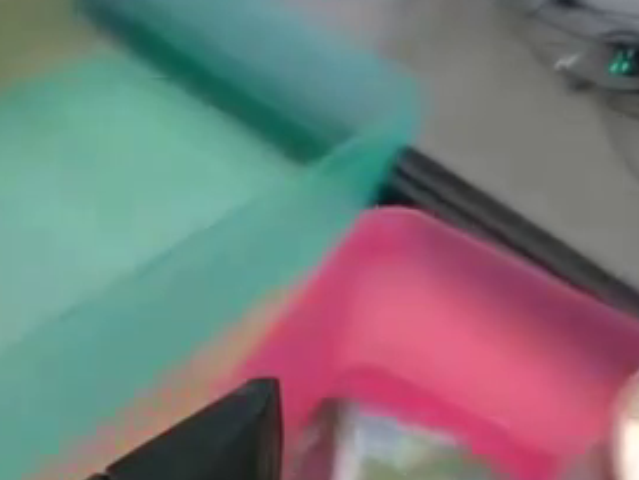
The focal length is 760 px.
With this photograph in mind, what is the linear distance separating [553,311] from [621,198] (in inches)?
68.90

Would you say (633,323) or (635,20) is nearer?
(633,323)

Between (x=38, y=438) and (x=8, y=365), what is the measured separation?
0.132 ft

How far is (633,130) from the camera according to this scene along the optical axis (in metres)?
2.087

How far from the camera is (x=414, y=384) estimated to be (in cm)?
27.9

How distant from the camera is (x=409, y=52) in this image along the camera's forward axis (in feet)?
7.085

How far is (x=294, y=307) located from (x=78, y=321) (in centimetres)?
5.7

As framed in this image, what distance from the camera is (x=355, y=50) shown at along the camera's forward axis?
0.308 meters

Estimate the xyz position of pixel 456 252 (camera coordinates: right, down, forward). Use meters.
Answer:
(0.046, 0.004, 0.247)

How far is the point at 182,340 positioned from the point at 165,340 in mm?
10

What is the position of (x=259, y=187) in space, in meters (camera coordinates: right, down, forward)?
(-0.026, -0.023, 0.345)

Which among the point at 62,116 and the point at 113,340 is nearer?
the point at 113,340

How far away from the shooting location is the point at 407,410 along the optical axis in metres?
0.270

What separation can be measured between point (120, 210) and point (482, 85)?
1910mm

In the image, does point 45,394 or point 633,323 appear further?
point 633,323

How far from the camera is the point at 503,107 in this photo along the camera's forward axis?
2.043 metres

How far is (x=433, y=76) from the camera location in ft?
6.879

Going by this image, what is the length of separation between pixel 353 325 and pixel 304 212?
0.046 m

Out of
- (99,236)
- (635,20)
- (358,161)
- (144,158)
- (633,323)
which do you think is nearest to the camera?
(633,323)

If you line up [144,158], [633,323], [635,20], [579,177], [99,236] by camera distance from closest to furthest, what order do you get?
[633,323]
[99,236]
[144,158]
[579,177]
[635,20]

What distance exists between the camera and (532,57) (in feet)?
7.489

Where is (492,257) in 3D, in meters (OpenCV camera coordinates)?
(0.056, 0.006, 0.242)

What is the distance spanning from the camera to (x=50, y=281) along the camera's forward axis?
0.948ft
